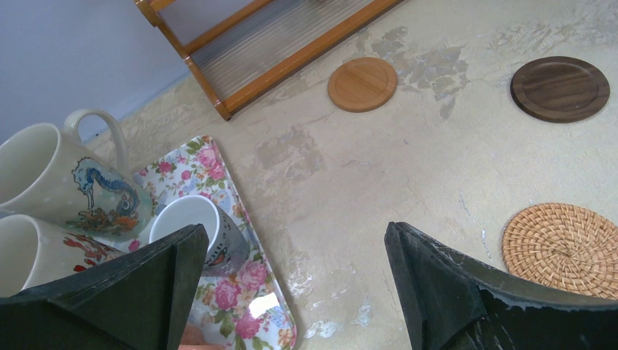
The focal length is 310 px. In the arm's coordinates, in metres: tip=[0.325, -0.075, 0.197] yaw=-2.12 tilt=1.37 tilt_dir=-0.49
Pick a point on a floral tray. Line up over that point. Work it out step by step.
Floral tray: pixel (241, 319)
Where the gripper would land: (355, 296)
Offset right in the image ≈ -0.115 m
Offset up in the image ≈ -0.017 m
Image right, in the arm's axes = (cos(yaw), sin(yaw)) = (cos(-2.12), sin(-2.12)) = (-0.522, -0.853)
Image up, in the arm's axes = (-sin(yaw), cos(yaw)) = (0.853, -0.522)
Move = offset right * image right + offset up * image up = -0.115 * (-0.522, -0.853) + (-0.017) * (0.853, -0.522) = (0.046, 0.107) m
New position = tip + move = (0.325, -0.075) + (0.046, 0.107) = (0.371, 0.032) m
Distance to move = sqrt(0.046^2 + 0.107^2) = 0.116 m
Lined up already (within 0.02 m)? 0.116 >= 0.02, so no
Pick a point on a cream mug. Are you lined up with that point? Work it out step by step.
Cream mug: pixel (63, 187)
Where the gripper would land: (355, 296)
Offset right in the image ≈ -0.249 m
Offset up in the image ≈ 0.085 m
Image right, in the arm's axes = (cos(yaw), sin(yaw)) = (cos(-2.12), sin(-2.12)) = (-0.522, -0.853)
Image up, in the arm's axes = (-sin(yaw), cos(yaw)) = (0.853, -0.522)
Move = offset right * image right + offset up * image up = -0.249 * (-0.522, -0.853) + 0.085 * (0.853, -0.522) = (0.202, 0.168) m
New position = tip + move = (0.325, -0.075) + (0.202, 0.168) = (0.527, 0.093) m
Distance to move = sqrt(0.202^2 + 0.168^2) = 0.263 m
Lined up (within 0.02 m)? 0.263 >= 0.02, so no
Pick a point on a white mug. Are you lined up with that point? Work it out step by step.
White mug: pixel (192, 211)
Where the gripper would land: (355, 296)
Offset right in the image ≈ -0.135 m
Offset up in the image ≈ 0.067 m
Image right, in the arm's axes = (cos(yaw), sin(yaw)) = (cos(-2.12), sin(-2.12)) = (-0.522, -0.853)
Image up, in the arm's axes = (-sin(yaw), cos(yaw)) = (0.853, -0.522)
Move = offset right * image right + offset up * image up = -0.135 * (-0.522, -0.853) + 0.067 * (0.853, -0.522) = (0.128, 0.080) m
New position = tip + move = (0.325, -0.075) + (0.128, 0.080) = (0.453, 0.005) m
Distance to move = sqrt(0.128^2 + 0.080^2) = 0.151 m
Lined up (within 0.02 m)? 0.151 >= 0.02, so no
